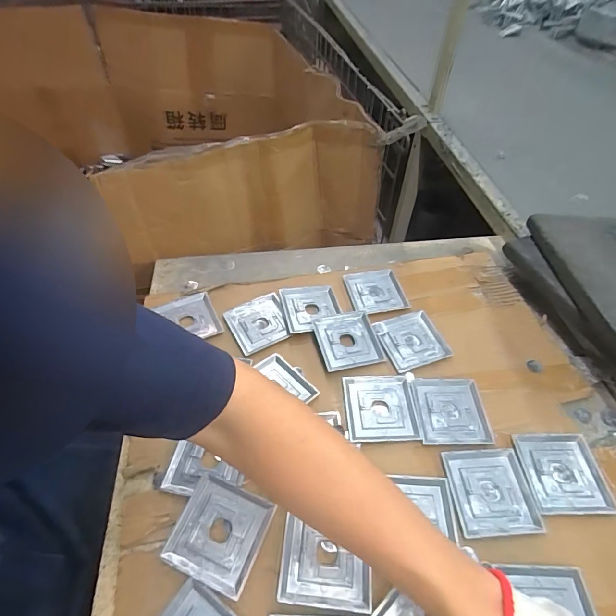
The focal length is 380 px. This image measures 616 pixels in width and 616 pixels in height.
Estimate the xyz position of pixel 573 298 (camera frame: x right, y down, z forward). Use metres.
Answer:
(0.380, -0.013, 0.542)

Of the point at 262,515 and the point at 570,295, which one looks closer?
the point at 262,515

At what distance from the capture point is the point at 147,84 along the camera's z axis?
135.8 cm

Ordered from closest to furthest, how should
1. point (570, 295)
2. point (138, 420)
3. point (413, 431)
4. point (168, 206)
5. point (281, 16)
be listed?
point (138, 420) < point (413, 431) < point (570, 295) < point (168, 206) < point (281, 16)

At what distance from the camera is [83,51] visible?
1305mm

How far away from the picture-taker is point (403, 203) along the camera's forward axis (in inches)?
50.08

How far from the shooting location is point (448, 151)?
911 millimetres

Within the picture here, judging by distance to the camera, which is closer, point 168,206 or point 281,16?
point 168,206

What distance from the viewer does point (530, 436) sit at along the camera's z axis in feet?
1.571

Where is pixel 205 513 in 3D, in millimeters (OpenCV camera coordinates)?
(-110, 221, 409)

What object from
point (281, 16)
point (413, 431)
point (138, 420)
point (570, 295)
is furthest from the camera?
point (281, 16)

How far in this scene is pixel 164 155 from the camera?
66.3cm

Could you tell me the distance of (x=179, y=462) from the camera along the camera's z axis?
0.446 m

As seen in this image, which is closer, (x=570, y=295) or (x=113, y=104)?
(x=570, y=295)

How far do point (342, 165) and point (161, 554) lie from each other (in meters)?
0.693

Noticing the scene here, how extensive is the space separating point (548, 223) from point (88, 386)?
676 mm

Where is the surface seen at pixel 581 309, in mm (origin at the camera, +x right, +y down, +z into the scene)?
(384, 2, 534)

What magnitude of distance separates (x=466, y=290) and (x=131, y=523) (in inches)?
22.60

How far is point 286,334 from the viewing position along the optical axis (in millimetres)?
575

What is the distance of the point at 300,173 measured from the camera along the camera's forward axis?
2.538ft

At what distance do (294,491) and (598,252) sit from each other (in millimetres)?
598

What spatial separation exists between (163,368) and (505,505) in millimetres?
404

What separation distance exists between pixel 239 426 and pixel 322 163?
63.6 cm
